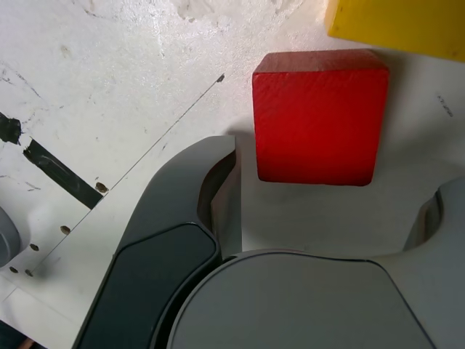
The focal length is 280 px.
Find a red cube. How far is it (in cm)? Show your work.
Location: (319, 116)
Edges: (254, 114), (382, 118)
Span in pixels = √((382 - 254)² + (118 - 114)²) = 128 px
True span ≈ 4.0 cm
Depth = focal length · true span / span in pixels = 280 · 4.0 / 128 = 8.8 cm
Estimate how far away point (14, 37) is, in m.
0.14
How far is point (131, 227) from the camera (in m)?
0.08
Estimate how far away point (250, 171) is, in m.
0.15
